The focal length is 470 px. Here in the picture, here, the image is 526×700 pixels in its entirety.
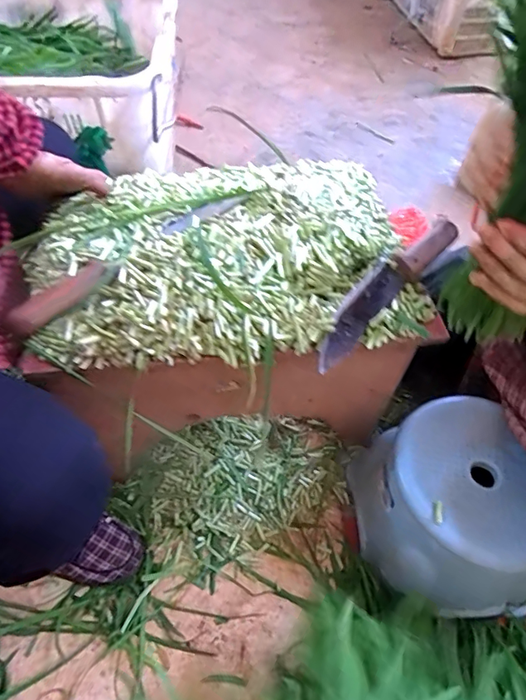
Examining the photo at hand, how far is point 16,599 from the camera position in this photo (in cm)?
60.2

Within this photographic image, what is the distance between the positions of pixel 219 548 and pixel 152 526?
0.100 meters

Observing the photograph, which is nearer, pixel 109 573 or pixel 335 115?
pixel 109 573

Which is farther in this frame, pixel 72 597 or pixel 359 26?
pixel 359 26

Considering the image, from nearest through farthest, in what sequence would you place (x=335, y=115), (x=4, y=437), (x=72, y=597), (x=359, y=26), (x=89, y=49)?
(x=4, y=437) < (x=72, y=597) < (x=89, y=49) < (x=335, y=115) < (x=359, y=26)

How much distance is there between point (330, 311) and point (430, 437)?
0.215m

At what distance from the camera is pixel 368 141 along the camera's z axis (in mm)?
1214

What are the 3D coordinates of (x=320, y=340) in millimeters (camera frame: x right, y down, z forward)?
(60, -10, 499)

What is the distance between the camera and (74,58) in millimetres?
898

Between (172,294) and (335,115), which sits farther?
(335,115)

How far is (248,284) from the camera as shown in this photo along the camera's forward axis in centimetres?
50.2

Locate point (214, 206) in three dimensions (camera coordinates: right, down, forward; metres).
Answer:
(-0.059, -0.172, 0.569)

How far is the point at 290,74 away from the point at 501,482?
52.03 inches

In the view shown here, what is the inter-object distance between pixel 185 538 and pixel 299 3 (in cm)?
174.6

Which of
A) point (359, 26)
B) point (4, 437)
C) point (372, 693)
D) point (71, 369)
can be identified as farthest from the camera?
point (359, 26)

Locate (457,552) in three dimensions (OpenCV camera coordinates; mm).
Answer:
(204, 212, 498)

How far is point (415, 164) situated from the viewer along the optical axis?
1.175m

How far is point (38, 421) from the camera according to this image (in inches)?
15.16

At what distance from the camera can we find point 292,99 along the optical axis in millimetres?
1336

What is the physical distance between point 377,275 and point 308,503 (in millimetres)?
351

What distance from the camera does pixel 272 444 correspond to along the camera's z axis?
0.746 meters

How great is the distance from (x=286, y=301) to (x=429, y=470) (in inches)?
10.36

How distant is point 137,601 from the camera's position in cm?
59.7
